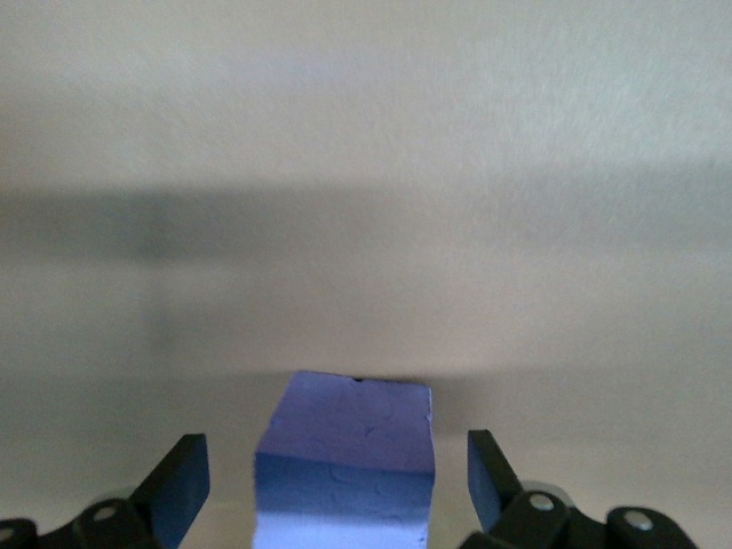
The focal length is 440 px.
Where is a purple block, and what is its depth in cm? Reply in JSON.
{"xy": [344, 464], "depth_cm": 13.2}
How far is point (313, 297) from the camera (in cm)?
18.2
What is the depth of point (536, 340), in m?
0.182
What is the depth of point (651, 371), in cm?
18.2
